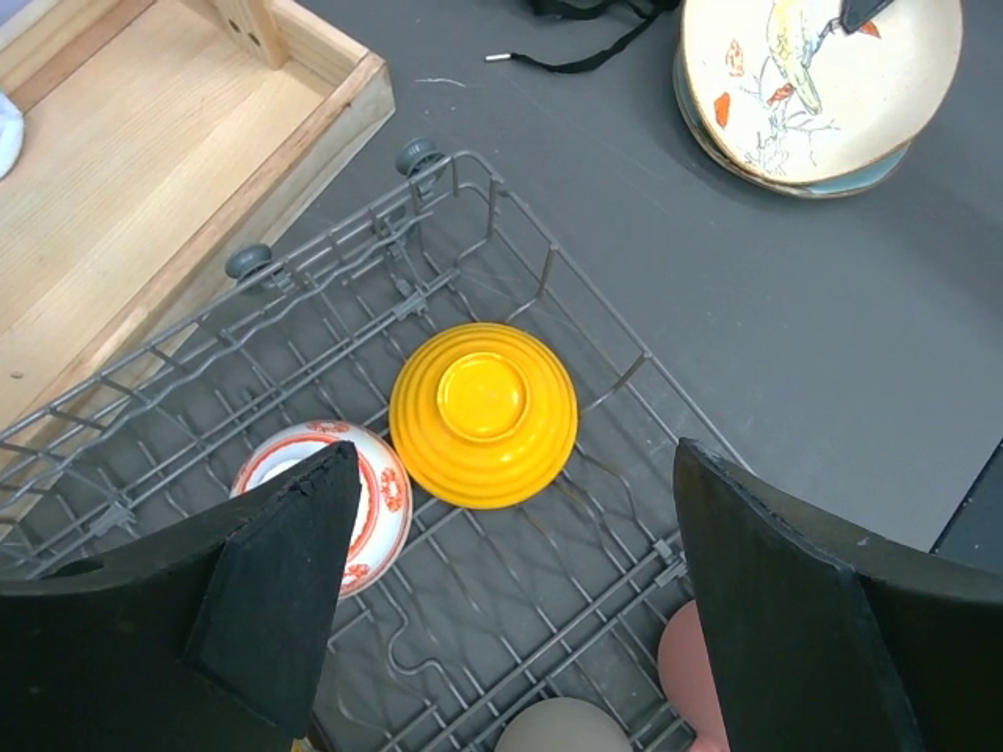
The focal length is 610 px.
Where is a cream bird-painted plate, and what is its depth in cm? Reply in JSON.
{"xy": [806, 101], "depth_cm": 47.7}
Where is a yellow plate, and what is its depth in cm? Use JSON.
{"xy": [481, 400], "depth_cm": 36.9}
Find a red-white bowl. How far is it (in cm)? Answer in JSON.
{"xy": [381, 520], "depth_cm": 35.8}
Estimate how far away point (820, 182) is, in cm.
45.3
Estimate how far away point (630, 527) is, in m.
0.408
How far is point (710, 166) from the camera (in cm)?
48.7
